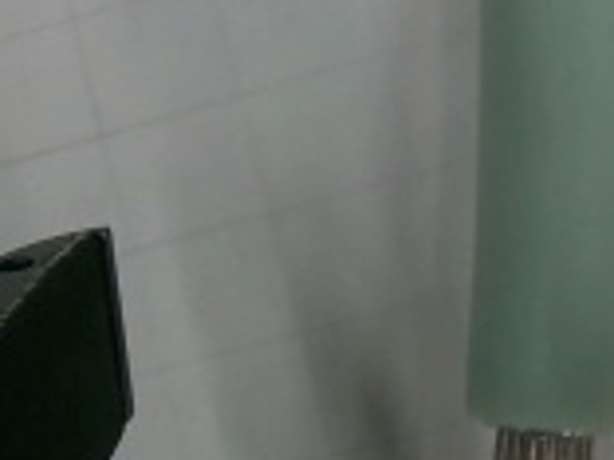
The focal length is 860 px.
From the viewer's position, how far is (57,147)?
0.479 ft

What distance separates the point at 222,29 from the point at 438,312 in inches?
2.25

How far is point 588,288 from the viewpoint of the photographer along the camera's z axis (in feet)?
0.340

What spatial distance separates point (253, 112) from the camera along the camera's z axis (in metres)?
0.139

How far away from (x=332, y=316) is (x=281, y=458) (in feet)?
0.079

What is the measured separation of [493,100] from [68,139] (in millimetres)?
71

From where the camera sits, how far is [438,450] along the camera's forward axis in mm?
132

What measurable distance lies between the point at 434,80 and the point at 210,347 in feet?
0.182

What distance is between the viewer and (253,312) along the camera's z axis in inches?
5.45

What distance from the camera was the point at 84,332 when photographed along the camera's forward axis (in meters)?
0.091

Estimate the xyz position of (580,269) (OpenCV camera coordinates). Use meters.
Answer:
(0.034, 0.005, 0.104)

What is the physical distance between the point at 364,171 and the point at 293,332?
28 millimetres

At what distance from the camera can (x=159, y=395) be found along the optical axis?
0.464 feet

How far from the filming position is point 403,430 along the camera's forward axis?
0.133 metres

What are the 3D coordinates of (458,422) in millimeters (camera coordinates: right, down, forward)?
(24, 30, 131)

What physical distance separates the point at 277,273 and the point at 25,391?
63mm

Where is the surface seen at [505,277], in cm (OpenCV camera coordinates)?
(2.6, 0.6, 10.9)

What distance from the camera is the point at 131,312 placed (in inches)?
5.62
